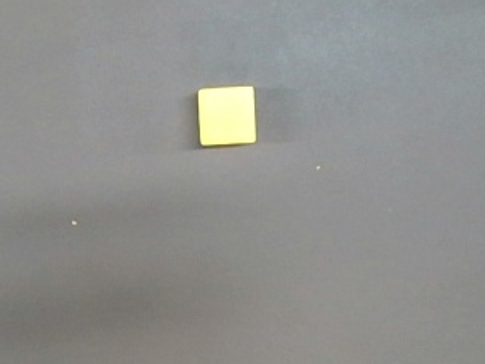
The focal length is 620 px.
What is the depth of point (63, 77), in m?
0.592
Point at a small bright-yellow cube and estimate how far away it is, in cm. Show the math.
Pixel: (226, 108)
Edge pixels: (199, 116), (255, 116)
Size in the image = 255 − 199 = 56 px
Physical size ≈ 5.1 cm
Depth = focal length × physical size ÷ size in the image = 620 × 5.1 ÷ 56 = 56.5 cm
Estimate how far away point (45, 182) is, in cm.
61.3
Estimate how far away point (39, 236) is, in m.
0.625
